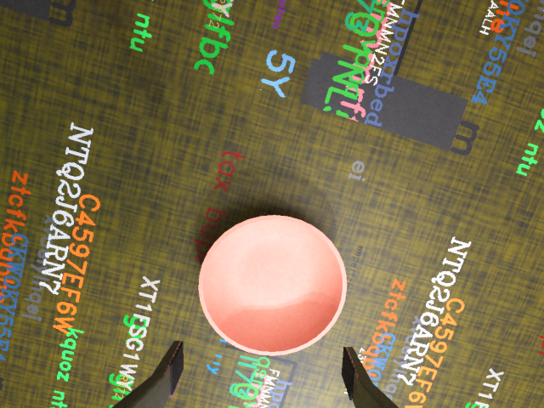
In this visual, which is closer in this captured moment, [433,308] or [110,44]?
[110,44]

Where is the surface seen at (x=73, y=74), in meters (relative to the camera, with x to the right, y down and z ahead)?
(-0.138, -0.090, 0.210)

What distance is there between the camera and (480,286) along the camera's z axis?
0.803 ft

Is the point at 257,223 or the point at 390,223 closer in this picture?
the point at 257,223

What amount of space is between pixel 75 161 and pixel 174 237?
90mm

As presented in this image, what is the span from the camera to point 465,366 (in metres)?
0.26

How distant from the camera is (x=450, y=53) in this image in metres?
0.22

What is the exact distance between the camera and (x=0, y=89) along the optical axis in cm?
21.0

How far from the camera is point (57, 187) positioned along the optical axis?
222 mm

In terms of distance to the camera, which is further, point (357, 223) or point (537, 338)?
point (537, 338)

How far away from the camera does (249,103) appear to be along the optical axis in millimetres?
217

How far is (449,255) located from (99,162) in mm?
276

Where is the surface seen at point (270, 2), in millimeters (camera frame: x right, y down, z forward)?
(-1, -138, 207)

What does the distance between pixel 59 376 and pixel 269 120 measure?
265 millimetres

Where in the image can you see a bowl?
(272,285)

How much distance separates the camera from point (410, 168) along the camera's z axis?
0.23m

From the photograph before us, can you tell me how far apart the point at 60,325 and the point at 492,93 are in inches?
14.66

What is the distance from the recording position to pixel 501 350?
25.5 centimetres
